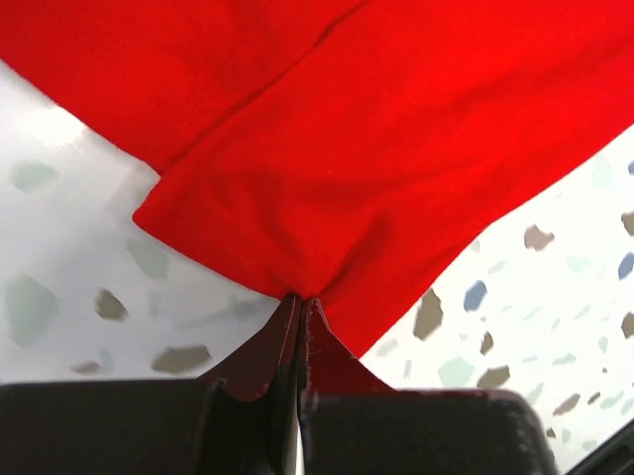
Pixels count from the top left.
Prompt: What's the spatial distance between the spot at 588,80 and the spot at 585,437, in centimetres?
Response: Best guess: 23.7 centimetres.

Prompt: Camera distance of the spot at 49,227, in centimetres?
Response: 11.7 centimetres.

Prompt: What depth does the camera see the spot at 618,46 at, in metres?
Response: It's 0.152 metres away.

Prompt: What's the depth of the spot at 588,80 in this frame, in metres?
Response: Around 0.155 metres.

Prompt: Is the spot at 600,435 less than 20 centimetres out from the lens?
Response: no

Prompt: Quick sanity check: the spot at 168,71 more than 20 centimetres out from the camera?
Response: no

